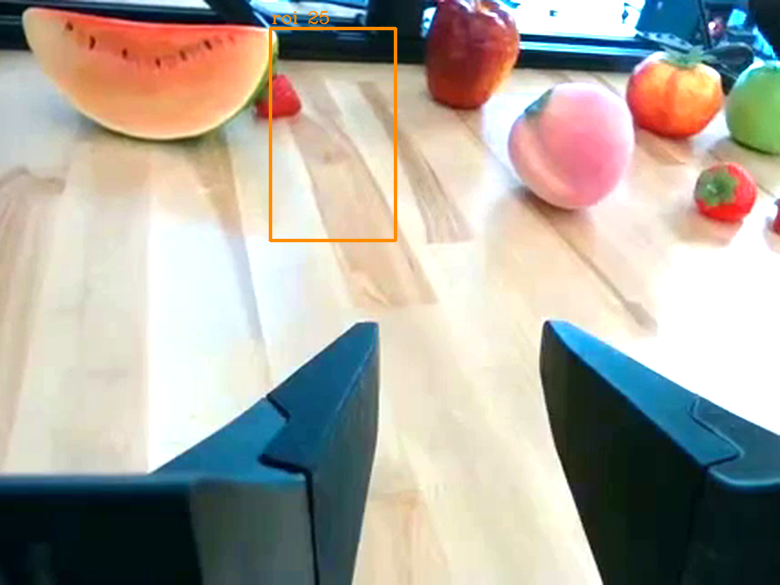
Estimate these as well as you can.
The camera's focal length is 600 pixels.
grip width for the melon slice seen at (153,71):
0.068 metres
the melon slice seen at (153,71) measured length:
0.131 metres
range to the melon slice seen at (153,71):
0.354 metres
